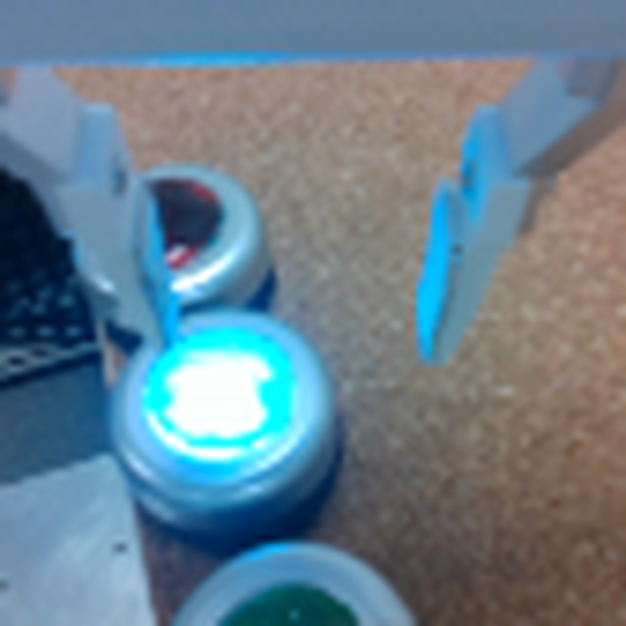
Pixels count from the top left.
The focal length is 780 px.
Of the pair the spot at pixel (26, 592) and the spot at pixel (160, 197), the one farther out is the spot at pixel (26, 592).
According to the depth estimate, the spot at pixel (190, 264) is 266 mm from the camera.
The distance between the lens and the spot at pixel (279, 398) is 229 mm.
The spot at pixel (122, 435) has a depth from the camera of 228 mm.
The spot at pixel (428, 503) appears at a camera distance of 251 mm.
